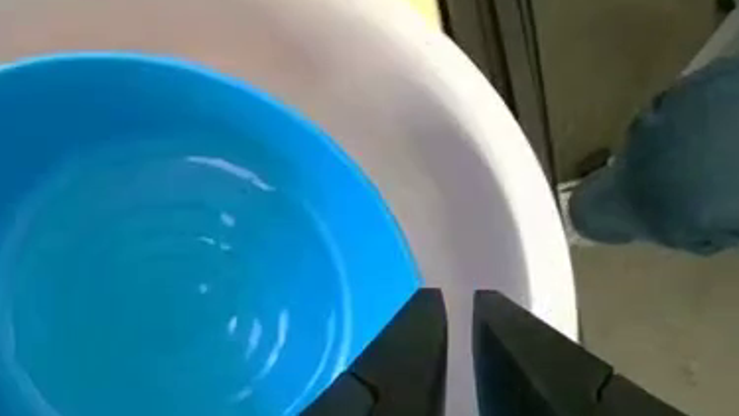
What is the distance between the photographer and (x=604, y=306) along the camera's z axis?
1.03 metres

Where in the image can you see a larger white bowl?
(458,168)

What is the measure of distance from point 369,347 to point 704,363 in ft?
3.77

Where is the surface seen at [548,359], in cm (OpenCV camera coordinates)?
(2.2, 1.8, 7.6)

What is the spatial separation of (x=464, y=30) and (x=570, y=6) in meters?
0.91

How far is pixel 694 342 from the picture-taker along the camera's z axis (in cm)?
104.5

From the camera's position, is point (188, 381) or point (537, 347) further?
point (188, 381)

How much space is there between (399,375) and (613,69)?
41.26 inches

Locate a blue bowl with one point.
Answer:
(101, 306)

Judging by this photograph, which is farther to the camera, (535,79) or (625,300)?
(625,300)

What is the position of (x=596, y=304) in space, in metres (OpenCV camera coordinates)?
(0.372, 0.158, 1.026)

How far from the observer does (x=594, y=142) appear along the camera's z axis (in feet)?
3.34

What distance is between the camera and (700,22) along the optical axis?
40.00 inches

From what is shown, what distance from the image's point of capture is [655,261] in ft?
3.39

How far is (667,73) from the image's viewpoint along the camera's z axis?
1.02 metres

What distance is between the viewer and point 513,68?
191mm

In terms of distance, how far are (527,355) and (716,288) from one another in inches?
44.39

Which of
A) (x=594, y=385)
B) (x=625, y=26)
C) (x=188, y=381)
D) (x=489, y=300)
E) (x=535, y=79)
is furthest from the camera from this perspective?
(x=625, y=26)

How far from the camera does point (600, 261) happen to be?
1022mm
